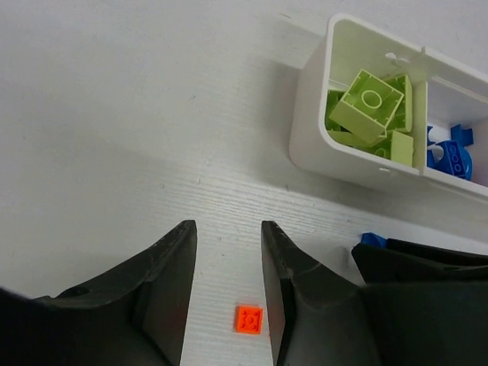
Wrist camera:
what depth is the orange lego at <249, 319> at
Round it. 22 cm
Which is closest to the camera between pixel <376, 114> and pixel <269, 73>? Pixel <376, 114>
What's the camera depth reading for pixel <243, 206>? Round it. 24 cm
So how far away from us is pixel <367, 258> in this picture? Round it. 24 cm
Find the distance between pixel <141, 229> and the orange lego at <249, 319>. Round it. 9 cm
